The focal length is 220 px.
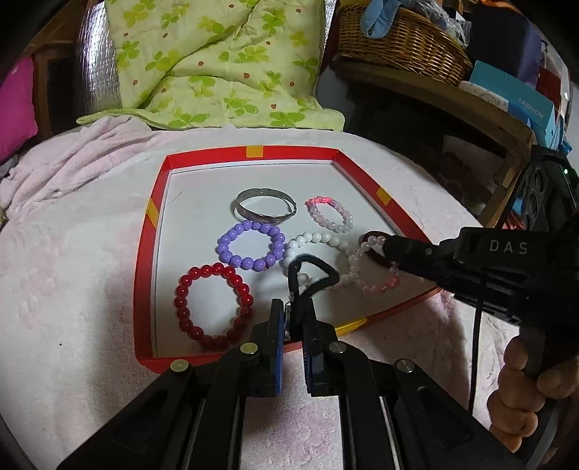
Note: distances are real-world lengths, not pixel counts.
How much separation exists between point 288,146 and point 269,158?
34mm

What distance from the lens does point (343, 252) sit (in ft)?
0.67

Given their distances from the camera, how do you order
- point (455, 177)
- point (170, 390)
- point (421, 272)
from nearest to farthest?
point (170, 390)
point (421, 272)
point (455, 177)

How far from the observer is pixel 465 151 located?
0.54 m

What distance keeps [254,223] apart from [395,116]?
98.6 centimetres

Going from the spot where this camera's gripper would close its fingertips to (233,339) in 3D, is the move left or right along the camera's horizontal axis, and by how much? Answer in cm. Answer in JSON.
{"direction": "left", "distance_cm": 3.5}

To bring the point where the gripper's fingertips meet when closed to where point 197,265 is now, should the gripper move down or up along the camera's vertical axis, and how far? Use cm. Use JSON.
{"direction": "up", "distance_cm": 2.1}

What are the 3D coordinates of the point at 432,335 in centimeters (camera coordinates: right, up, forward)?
(12.7, -7.8, 15.6)

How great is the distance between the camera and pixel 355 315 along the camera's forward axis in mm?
160

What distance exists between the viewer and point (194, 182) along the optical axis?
250 millimetres

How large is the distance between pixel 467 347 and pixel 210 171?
0.36 m

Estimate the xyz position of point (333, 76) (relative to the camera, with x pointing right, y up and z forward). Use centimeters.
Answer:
(19.3, 74.3, 73.7)

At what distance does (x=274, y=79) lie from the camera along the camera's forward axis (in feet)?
1.85

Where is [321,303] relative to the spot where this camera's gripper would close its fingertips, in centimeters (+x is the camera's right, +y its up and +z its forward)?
(2.5, -0.7, 3.3)

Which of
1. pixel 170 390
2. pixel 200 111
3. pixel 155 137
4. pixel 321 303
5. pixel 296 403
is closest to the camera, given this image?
pixel 170 390

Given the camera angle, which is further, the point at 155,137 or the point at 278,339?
the point at 155,137

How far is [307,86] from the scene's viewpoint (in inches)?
25.64

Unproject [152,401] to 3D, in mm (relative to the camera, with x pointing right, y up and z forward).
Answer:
(-44, -50, 49)

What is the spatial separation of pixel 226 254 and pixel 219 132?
379 millimetres

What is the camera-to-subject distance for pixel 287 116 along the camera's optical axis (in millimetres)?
513

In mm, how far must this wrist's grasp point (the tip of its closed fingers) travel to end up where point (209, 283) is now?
65

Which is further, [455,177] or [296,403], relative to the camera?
[455,177]

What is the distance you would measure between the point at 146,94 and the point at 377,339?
85.3cm

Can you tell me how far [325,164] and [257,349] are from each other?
1.065ft

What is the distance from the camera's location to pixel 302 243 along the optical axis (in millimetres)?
198

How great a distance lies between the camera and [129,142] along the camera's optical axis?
32.3cm

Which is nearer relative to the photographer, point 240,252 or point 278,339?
point 278,339
